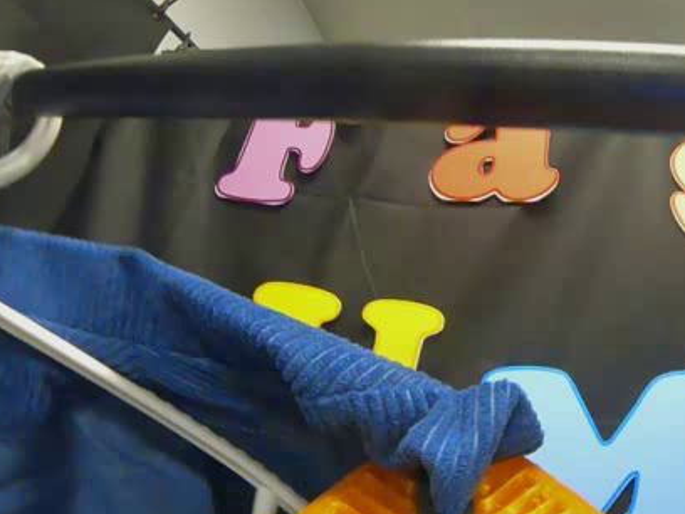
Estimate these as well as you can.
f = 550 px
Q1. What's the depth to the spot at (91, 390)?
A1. 16.2 centimetres

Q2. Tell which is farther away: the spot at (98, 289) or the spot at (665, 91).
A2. The spot at (98, 289)

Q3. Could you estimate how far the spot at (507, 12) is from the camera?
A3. 221.0 centimetres

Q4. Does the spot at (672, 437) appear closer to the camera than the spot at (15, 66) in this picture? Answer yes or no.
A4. No

